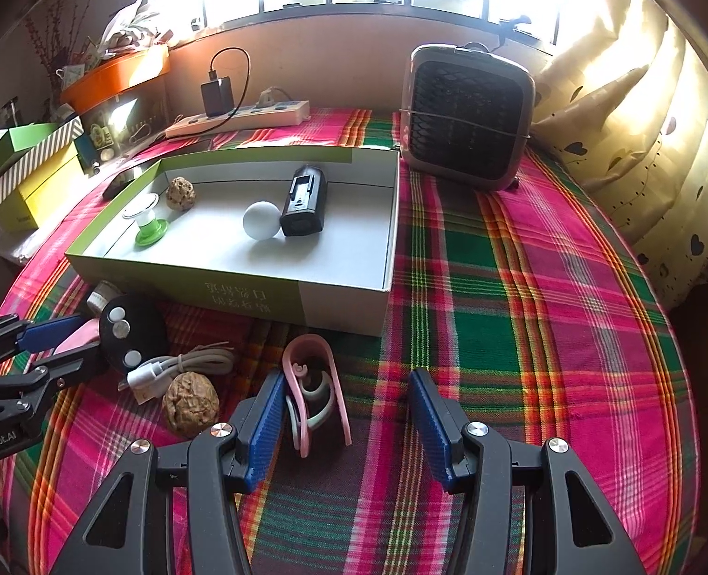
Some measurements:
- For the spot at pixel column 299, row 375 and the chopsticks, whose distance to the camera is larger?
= Not in frame.
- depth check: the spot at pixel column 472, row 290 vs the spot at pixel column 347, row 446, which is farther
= spot at pixel column 472, row 290
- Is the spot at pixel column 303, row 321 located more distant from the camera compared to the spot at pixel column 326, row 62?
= Nope.
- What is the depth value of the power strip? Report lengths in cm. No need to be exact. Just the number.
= 36
